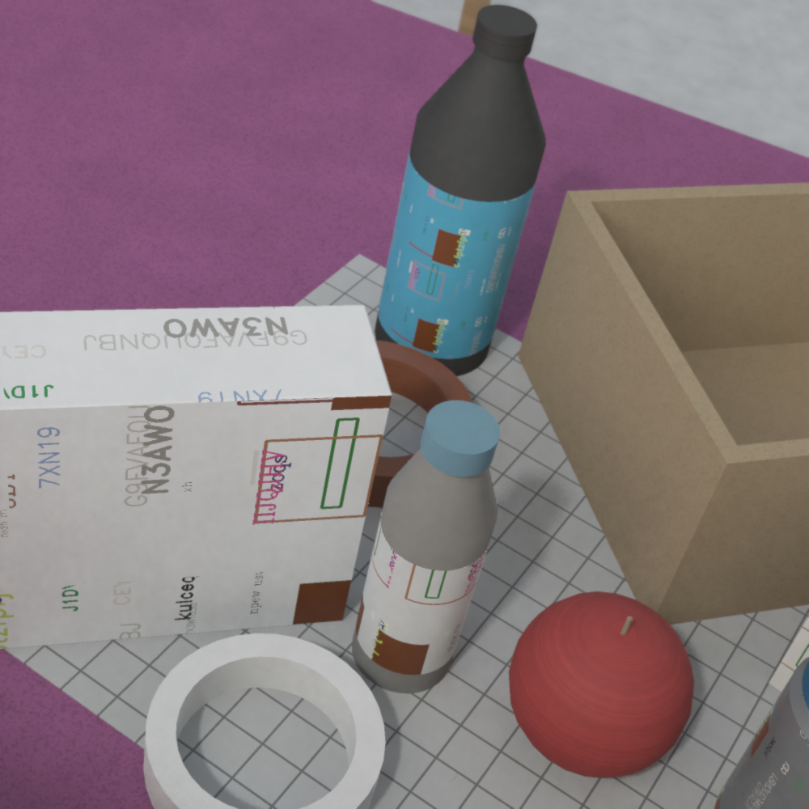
How much is the distance from pixel 605,646 to the bottle located at 429,552 in cm? -> 8.6 centimetres
Is pixel 561,593 located more distant from the camera compared to pixel 605,646? (yes/no) -> yes
Please verify whether the lens is less than 100 centimetres from pixel 567,222. (yes/no) -> yes
What's the depth to the bottle located at 429,552 in cm? -> 56.5 centimetres
What's the camera's distance to pixel 132,738 in cm? -> 59.5 centimetres
Looking at this photo, what's the depth of pixel 211,365 in cm? -> 54.9 centimetres
